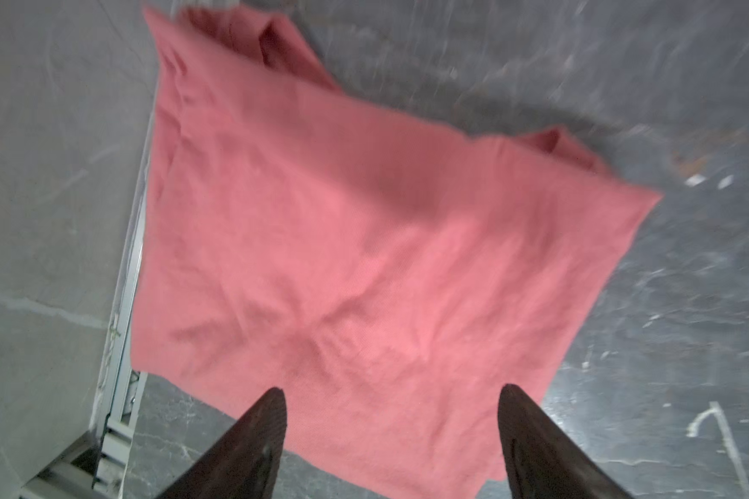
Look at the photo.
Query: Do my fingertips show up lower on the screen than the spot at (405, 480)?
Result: no
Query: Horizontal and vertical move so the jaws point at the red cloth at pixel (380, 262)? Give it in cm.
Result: 0.5 centimeters to the left / 1.0 centimeters up
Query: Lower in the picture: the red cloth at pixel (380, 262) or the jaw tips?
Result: the jaw tips
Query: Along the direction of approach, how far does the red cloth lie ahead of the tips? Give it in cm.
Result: 7.3 centimeters
